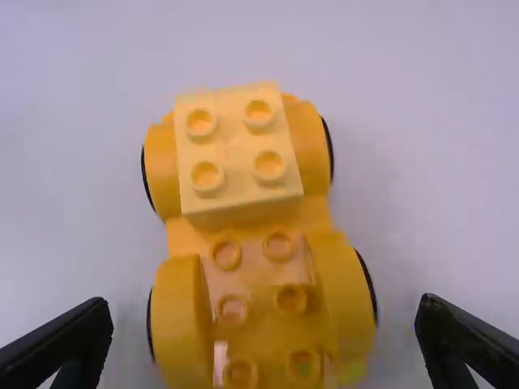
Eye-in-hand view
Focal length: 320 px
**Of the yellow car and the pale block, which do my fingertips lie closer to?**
It would be the yellow car.

